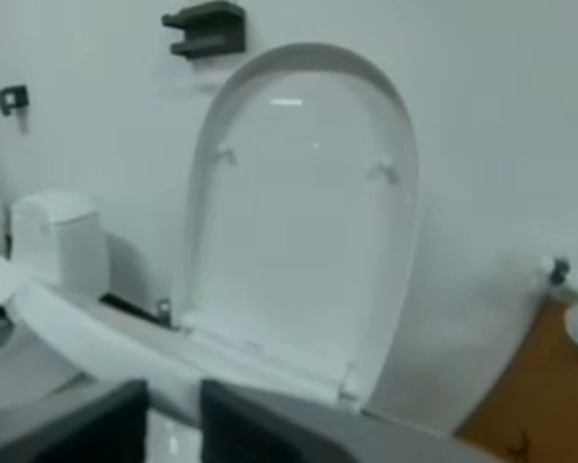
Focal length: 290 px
farther from lens, the point at (343, 91) or the point at (51, 438): the point at (343, 91)
viewer distance to the point at (295, 369): 49.8 cm
estimated depth of the point at (153, 153): 79.9 cm
the point at (89, 234) range from camera: 74.2 cm
the point at (197, 60) distance from lens: 65.3 cm
the point at (424, 134) z-depth: 57.1 cm
true distance the point at (295, 369) to the point at (51, 438): 49.8 cm
